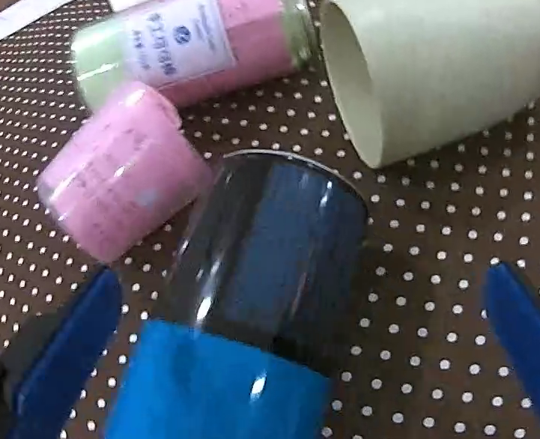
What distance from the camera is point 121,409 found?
0.404 ft

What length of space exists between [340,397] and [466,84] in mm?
134

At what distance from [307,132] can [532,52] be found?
123mm

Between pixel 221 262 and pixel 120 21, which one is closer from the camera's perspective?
pixel 221 262

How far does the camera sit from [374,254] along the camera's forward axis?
19.6 centimetres

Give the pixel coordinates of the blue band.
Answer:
(222, 414)

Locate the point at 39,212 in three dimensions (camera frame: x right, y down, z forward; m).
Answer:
(-0.141, 0.000, 0.257)

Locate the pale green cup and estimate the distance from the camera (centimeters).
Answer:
(440, 65), 16.2 centimeters

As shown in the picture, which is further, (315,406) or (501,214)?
(501,214)

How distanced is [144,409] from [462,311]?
4.95 inches

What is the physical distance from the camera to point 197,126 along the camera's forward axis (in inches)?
10.32

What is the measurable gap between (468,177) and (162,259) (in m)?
0.152

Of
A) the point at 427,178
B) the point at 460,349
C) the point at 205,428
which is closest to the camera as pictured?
the point at 205,428

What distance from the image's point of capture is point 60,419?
0.082 metres

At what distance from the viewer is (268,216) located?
0.137 metres

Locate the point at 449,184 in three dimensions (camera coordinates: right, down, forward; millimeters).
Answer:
(83, -15, 204)

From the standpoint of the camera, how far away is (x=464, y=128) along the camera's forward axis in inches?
7.18

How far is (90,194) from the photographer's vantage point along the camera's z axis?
7.34 inches

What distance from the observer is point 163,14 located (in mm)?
221
